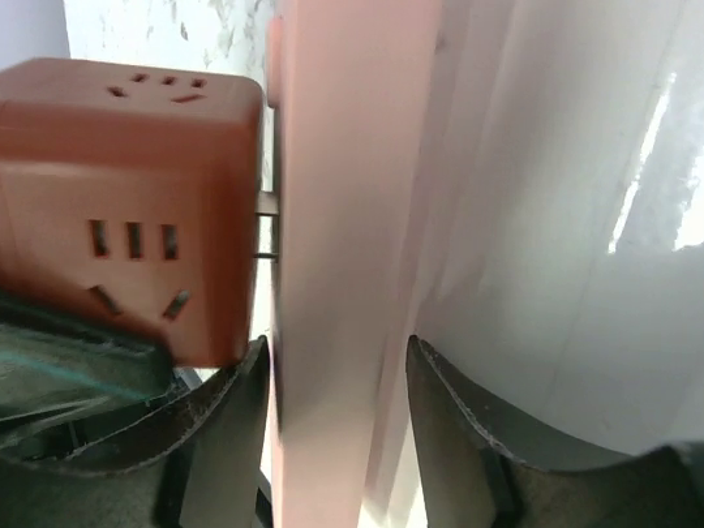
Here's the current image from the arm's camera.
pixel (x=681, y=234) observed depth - 0.09 m.
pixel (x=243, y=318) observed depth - 0.11 m.
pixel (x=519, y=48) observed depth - 0.11 m.
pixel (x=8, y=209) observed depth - 0.09 m.
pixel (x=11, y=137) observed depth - 0.08 m.
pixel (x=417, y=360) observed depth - 0.13 m.
